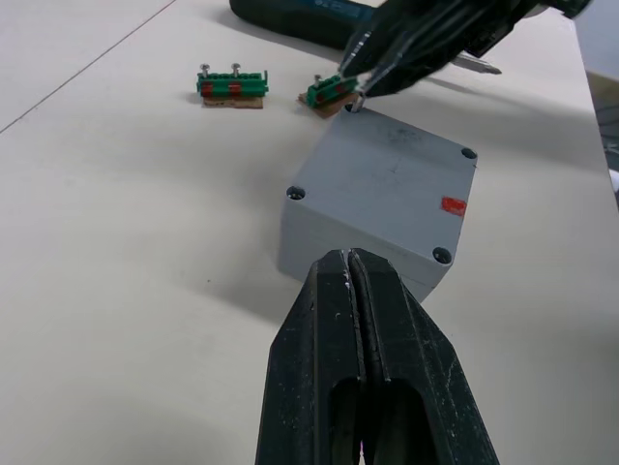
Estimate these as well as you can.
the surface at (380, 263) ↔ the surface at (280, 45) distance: 29.3 centimeters
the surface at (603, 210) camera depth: 26.0 centimeters
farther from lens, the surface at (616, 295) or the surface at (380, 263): the surface at (616, 295)
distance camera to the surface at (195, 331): 16.8 centimeters
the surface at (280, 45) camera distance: 32.1 centimeters
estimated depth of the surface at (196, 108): 26.0 centimeters
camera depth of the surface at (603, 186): 27.7 centimeters
